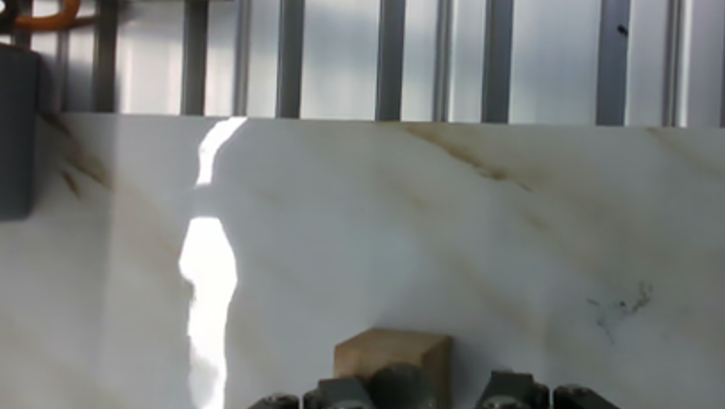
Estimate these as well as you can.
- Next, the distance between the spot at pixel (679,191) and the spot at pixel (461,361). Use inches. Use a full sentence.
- The spot at pixel (679,191) and the spot at pixel (461,361) sit about 3.7 in from each other.
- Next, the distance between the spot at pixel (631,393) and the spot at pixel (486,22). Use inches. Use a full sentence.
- The spot at pixel (631,393) and the spot at pixel (486,22) sit about 5.4 in from each other.
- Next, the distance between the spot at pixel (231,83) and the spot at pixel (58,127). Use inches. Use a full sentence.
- The spot at pixel (231,83) and the spot at pixel (58,127) sit about 3.0 in from each other.
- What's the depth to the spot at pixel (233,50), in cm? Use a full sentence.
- From the lens, the spot at pixel (233,50) is about 31.3 cm away.
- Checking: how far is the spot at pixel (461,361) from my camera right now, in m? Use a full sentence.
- Seen from the camera, the spot at pixel (461,361) lies at a depth of 0.284 m.
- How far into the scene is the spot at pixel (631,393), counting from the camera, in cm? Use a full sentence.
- Relative to the camera, the spot at pixel (631,393) sits at a depth of 26.5 cm.
